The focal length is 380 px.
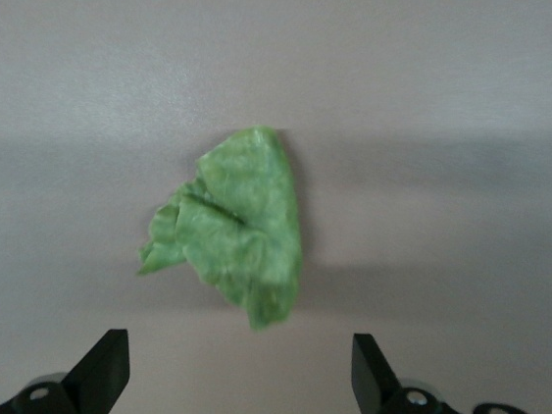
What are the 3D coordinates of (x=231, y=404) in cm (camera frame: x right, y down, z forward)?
(-3.1, 14.0, 26.7)

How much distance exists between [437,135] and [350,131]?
0.05 m

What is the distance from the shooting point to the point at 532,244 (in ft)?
0.78

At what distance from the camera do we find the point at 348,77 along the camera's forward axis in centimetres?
22.3

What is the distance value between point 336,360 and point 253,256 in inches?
3.86

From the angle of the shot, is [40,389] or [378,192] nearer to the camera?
[40,389]

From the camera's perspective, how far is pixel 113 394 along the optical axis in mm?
135

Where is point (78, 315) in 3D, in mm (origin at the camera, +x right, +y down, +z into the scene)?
(-137, 76, 259)

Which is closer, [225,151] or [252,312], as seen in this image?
[225,151]

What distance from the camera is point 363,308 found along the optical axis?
0.25 metres

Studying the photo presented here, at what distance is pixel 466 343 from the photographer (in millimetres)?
251

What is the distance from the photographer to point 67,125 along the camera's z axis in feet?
0.77

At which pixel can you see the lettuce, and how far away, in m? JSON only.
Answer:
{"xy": [231, 225], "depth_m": 0.224}

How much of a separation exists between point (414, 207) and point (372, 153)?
0.140ft

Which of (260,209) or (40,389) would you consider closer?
(40,389)

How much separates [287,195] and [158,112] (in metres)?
0.10

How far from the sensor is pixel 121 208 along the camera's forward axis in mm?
244

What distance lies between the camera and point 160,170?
0.24m
